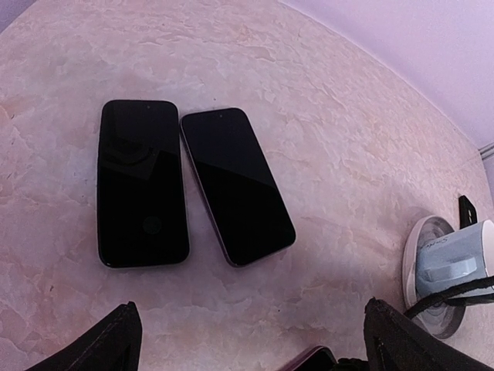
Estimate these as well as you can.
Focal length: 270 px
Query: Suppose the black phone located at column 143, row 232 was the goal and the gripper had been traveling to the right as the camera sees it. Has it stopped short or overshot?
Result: overshot
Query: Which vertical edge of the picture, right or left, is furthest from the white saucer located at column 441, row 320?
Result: left
